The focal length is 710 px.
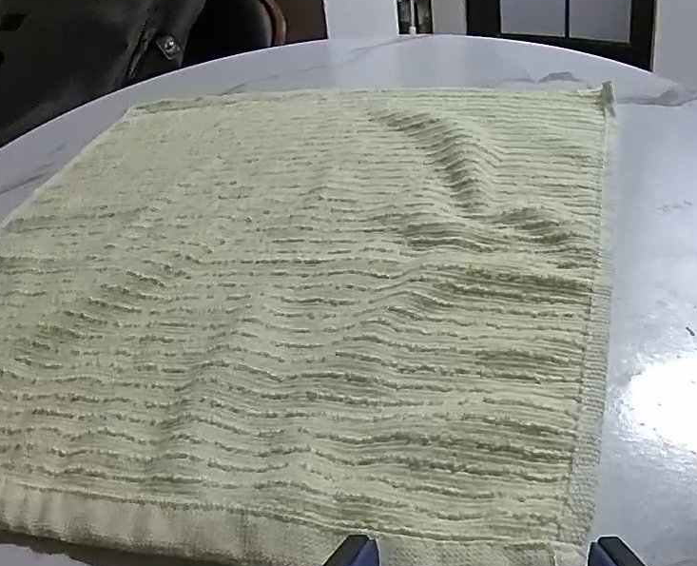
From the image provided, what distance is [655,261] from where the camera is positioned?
0.255 meters

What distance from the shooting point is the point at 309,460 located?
0.190m

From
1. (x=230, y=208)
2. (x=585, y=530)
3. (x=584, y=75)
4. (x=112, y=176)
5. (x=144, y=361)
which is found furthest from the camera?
(x=584, y=75)

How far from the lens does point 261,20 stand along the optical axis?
85.2cm

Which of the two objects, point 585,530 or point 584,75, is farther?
point 584,75

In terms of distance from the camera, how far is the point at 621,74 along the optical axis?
0.432m

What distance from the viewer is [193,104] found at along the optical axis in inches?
18.79

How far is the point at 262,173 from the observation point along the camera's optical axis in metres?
0.357

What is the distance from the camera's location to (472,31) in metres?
2.587

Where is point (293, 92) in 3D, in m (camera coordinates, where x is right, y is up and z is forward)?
(-0.040, 0.126, 0.458)

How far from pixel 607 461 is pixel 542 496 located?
24mm

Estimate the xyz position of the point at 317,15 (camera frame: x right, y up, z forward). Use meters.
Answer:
(-0.056, 0.372, 0.938)

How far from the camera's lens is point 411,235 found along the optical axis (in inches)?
11.20

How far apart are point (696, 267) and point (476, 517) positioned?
145mm

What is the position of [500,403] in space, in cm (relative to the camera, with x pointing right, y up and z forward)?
(4.4, -3.5, 19.8)

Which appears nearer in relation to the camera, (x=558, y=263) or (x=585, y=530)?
(x=585, y=530)

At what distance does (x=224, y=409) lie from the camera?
213 millimetres

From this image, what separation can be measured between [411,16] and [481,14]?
0.297 meters

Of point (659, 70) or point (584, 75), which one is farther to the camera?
point (659, 70)

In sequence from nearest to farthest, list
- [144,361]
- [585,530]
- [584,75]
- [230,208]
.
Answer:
[585,530], [144,361], [230,208], [584,75]

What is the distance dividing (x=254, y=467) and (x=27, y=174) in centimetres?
33.8

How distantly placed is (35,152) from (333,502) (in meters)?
0.404

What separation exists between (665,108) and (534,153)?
0.359ft
